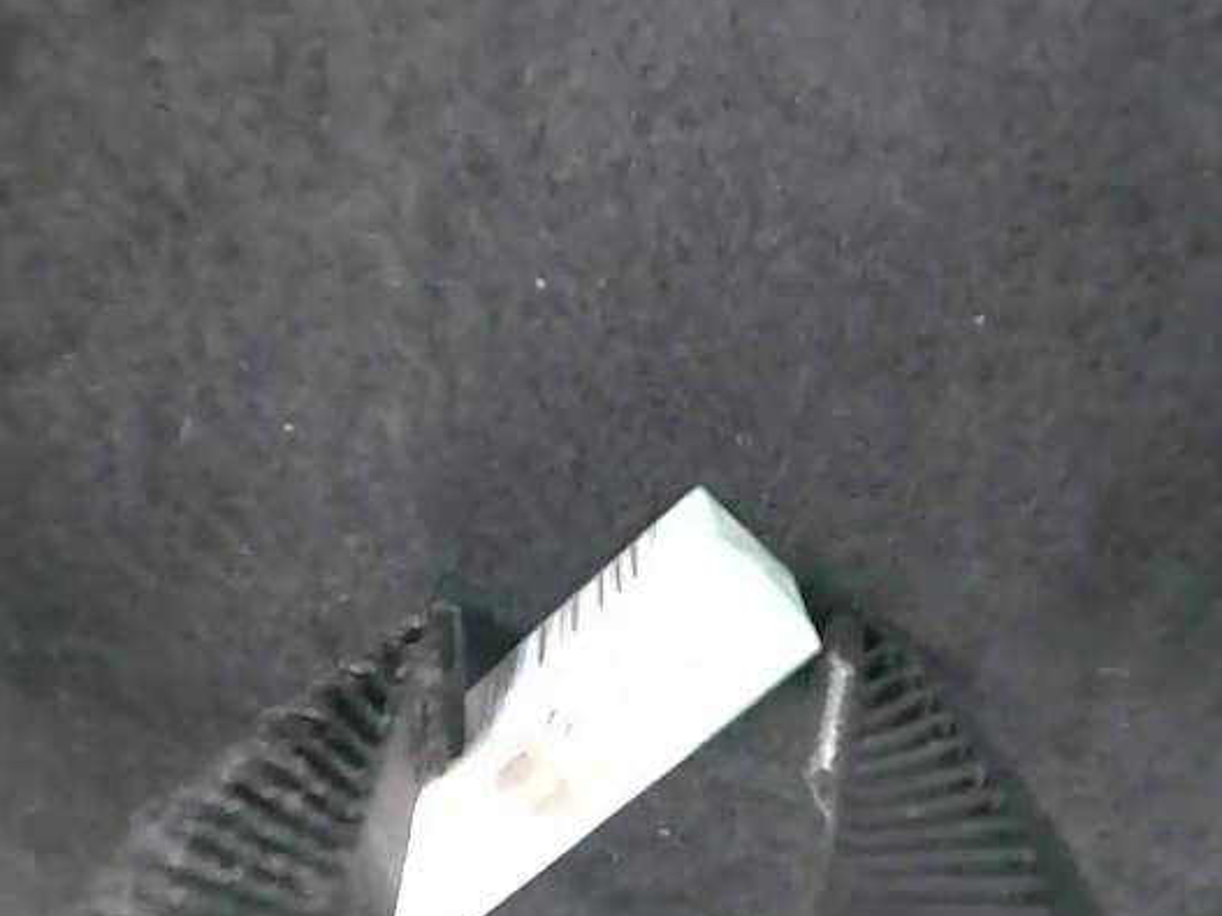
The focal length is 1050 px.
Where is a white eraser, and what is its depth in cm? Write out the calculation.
Location: (604, 703)
Edges: (508, 656), (633, 799)
Size in the image = sqrt((633 - 508)^2 + (799 - 656)^2) = 190 px
True size: about 2.2 cm
Depth = focal length * true size / size in the image = 1050 * 2.2 / 190 = 12.2 cm
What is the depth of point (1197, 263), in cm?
10.4
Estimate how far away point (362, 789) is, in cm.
9.9
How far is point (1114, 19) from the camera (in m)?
0.097
